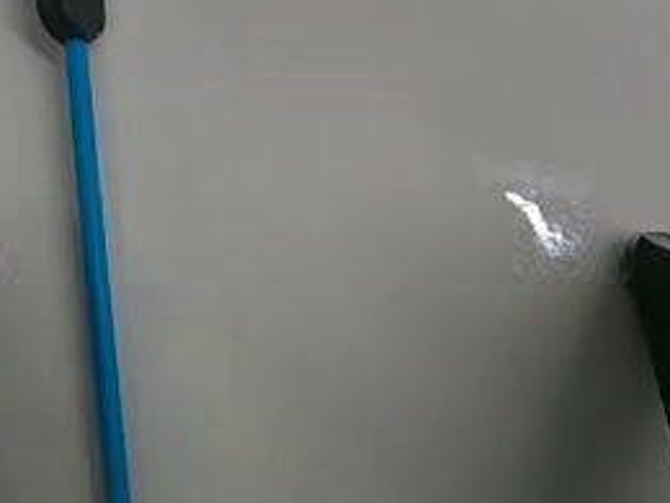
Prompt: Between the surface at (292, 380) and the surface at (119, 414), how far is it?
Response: My estimate is 0.017 meters.

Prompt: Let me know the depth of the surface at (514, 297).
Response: Roughly 0.101 meters.

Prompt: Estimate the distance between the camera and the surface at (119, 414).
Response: I'd say 0.095 meters.

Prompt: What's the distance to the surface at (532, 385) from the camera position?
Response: Looks like 0.100 meters.

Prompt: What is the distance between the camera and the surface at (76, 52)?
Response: Estimated at 0.096 meters.

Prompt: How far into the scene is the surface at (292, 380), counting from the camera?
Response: Maybe 0.098 meters.

